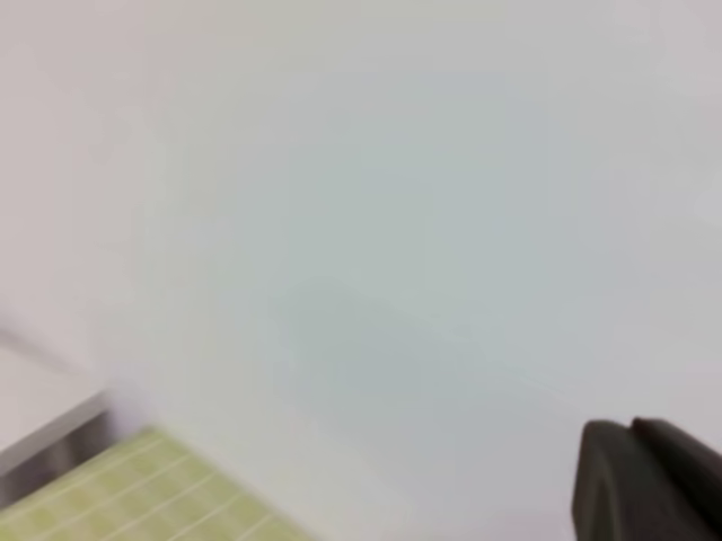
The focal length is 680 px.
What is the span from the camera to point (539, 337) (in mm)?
404

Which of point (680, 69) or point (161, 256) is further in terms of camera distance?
point (161, 256)

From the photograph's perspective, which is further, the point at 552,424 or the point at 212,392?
the point at 212,392

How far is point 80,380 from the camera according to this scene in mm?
783

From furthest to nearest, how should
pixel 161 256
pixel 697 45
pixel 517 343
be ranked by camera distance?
1. pixel 161 256
2. pixel 517 343
3. pixel 697 45

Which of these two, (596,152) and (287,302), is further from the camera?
(287,302)

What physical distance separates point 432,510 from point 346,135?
28.9 cm

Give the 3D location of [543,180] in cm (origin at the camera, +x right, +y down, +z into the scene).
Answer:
(10.3, -5.8, 36.4)

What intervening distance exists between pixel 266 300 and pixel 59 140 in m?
0.261

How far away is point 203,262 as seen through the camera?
0.578 m

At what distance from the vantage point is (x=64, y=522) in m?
0.638

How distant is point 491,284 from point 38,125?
46.5 centimetres

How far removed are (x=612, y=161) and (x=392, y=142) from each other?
0.131m

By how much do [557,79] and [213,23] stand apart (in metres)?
0.247

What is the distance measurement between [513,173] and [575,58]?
0.220 feet

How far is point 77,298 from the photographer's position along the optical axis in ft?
2.412

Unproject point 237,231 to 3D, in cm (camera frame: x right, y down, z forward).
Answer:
(-8.7, -4.6, 53.5)

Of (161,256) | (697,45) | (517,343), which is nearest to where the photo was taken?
(697,45)

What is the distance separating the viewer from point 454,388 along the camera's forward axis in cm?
46.2

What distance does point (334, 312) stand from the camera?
1.651 ft

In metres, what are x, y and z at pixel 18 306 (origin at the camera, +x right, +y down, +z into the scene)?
(-0.391, 0.018, 0.820)

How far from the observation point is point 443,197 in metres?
0.406

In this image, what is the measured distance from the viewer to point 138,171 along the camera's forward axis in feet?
1.909
